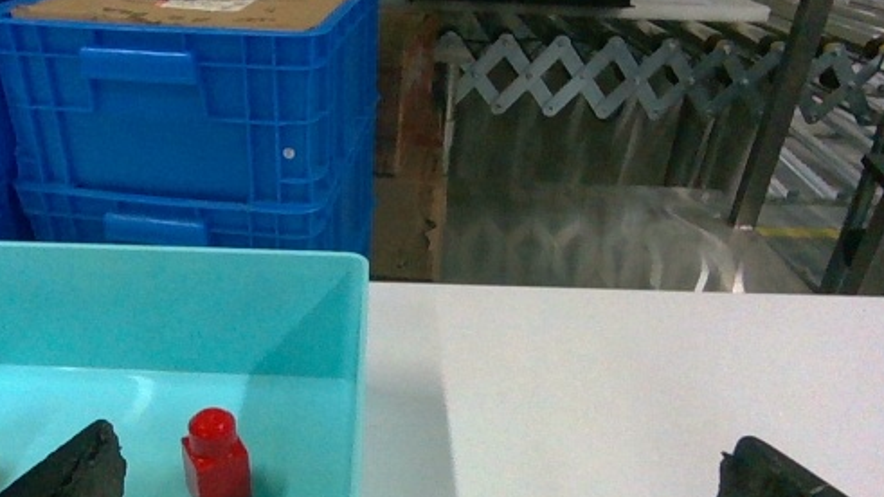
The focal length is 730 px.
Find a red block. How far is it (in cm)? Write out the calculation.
Location: (216, 465)
Endpoints: (186, 470), (245, 448)
Size in the image = sqrt((245 - 186)^2 + (470 - 448)^2) = 63 px
Actual size ≈ 3.4 cm
Distance from the camera = focal length * actual size / size in the image = 730 * 3.4 / 63 = 39.4 cm
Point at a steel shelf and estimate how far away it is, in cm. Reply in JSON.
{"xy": [800, 47], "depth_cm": 116.1}
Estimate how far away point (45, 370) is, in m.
0.526
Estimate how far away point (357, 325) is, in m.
0.444
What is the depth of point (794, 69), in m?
1.178
